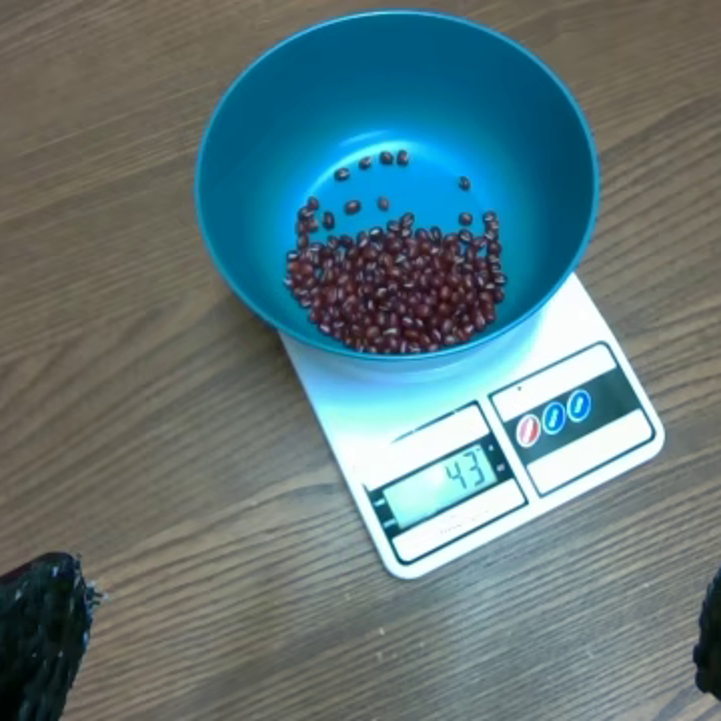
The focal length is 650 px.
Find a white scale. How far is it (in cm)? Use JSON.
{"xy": [475, 437], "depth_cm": 31.8}
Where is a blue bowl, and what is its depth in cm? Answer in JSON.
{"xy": [395, 81], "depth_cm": 32.3}
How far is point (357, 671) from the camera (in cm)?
30.3
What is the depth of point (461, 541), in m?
0.31
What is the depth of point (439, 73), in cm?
31.7
